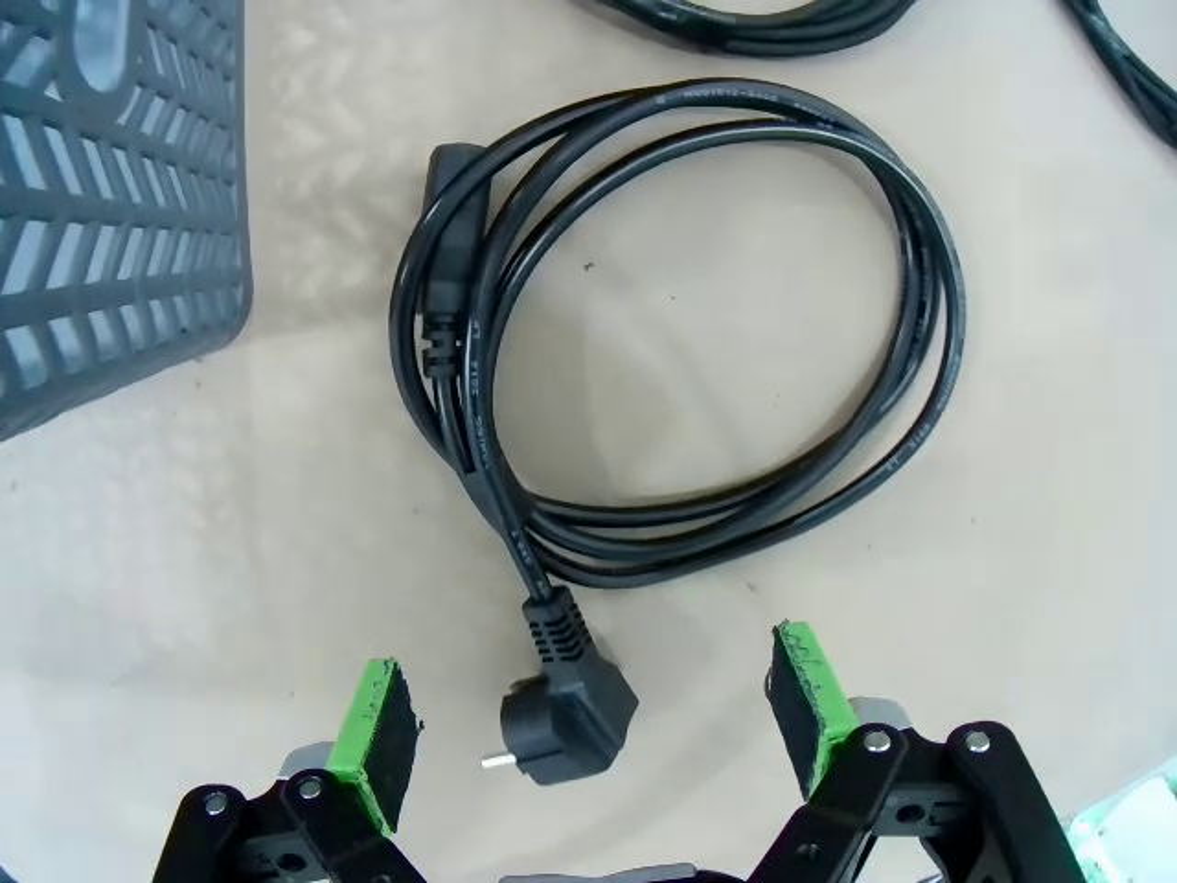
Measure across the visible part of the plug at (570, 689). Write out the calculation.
Actual span ≈ 3.5 cm
Edges: (527, 679), (634, 706)
Span in pixels = sqrt((634 - 527)^2 + (706 - 679)^2) = 110 px
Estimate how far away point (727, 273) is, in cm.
19.0
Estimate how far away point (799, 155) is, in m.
0.182
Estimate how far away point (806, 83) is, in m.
0.177
